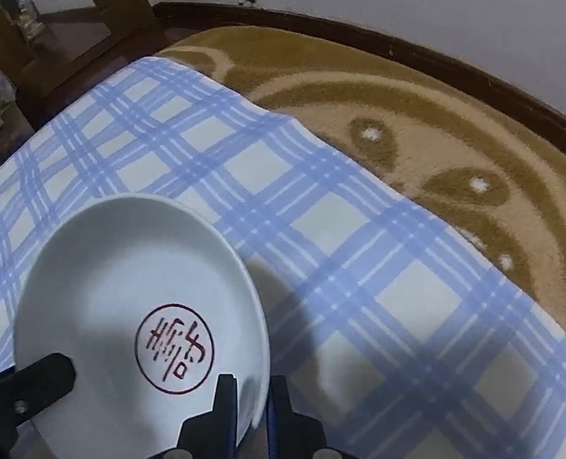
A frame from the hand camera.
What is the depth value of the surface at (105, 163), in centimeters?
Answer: About 24.1 cm.
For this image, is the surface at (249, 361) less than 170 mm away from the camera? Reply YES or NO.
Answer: YES
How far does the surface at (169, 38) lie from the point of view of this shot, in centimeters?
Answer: About 159.1 cm from the camera.
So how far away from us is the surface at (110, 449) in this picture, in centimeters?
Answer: The surface at (110, 449) sits about 12.7 cm away.
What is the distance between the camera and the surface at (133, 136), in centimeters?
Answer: Roughly 25.6 cm from the viewpoint.
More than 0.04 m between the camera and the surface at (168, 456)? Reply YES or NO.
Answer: YES
